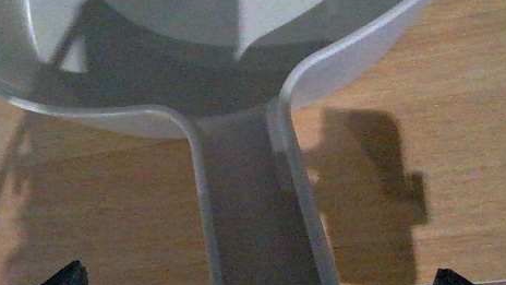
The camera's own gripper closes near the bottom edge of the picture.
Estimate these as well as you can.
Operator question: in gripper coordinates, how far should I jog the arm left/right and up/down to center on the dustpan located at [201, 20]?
left 0.018 m and up 0.035 m

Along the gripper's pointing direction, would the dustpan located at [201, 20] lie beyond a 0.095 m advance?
yep

